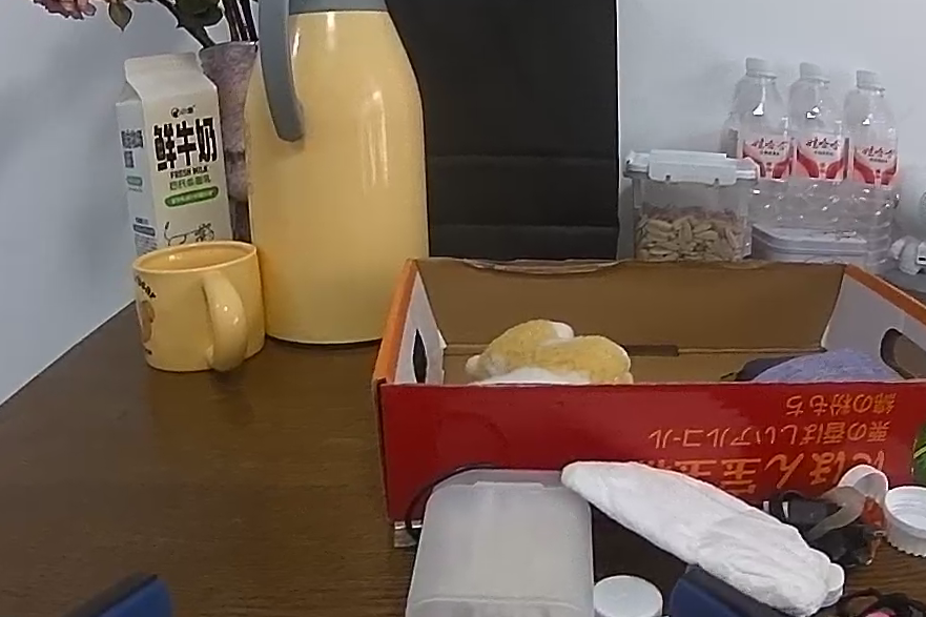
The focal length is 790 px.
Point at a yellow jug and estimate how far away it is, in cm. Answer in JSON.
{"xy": [335, 165], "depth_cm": 54.2}
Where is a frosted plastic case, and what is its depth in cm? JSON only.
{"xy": [499, 587], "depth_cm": 25.3}
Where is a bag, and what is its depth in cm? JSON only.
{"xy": [506, 22], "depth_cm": 62.8}
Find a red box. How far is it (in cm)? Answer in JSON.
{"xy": [686, 322], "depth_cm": 54.3}
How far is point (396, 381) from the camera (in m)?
0.355
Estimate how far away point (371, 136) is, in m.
0.544
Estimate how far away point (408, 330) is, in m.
0.438
